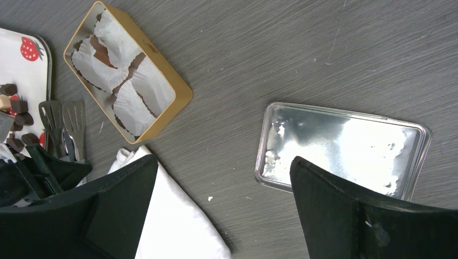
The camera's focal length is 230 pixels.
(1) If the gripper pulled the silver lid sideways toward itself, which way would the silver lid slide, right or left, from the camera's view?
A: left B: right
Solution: A
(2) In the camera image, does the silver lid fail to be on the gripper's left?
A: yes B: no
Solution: A
